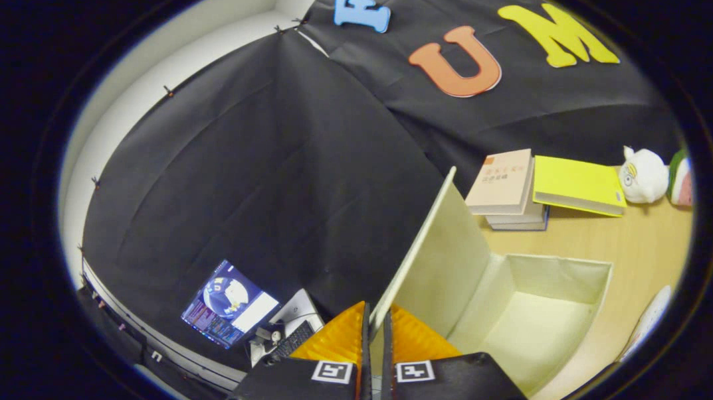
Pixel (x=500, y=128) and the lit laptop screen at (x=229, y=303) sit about 123 cm from each other.
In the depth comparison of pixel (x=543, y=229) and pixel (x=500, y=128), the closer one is pixel (x=543, y=229).
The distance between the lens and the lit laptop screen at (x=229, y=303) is 58 cm.
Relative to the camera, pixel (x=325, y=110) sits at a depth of 79 cm.
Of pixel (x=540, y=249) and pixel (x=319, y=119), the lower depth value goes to pixel (x=540, y=249).
